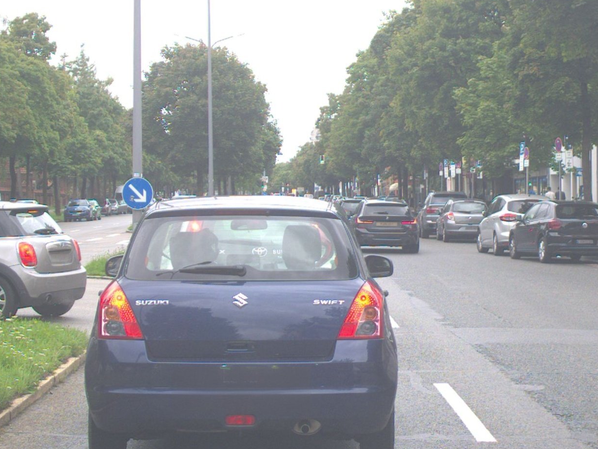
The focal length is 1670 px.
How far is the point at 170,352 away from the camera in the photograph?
868 cm

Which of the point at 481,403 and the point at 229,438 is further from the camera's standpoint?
the point at 481,403

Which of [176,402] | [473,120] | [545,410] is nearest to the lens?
[176,402]

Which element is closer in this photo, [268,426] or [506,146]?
[268,426]

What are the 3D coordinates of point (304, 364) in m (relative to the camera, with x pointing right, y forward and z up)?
(0.03, 8.67, -0.72)

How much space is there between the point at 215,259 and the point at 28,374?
370 centimetres

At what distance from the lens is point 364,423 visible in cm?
868

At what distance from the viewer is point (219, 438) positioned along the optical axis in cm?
922

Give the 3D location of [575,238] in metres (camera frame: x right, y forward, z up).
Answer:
(6.29, 37.85, -0.33)

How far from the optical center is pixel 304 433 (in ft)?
28.4

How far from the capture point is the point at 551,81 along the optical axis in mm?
45762

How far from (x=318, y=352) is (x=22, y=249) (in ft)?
35.1

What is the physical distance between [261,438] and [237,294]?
30.9 inches

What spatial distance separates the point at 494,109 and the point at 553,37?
1741 centimetres

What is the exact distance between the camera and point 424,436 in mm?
10589

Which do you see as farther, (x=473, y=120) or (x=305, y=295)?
(x=473, y=120)

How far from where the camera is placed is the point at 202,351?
28.3 feet

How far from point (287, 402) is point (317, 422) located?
0.60 feet

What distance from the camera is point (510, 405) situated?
12.3 m

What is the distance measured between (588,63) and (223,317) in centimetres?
3703

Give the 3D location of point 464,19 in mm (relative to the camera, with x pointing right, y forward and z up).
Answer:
(6367, 64076, 7825)

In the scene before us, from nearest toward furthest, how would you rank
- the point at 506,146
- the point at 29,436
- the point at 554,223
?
1. the point at 29,436
2. the point at 554,223
3. the point at 506,146

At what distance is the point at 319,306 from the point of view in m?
8.70
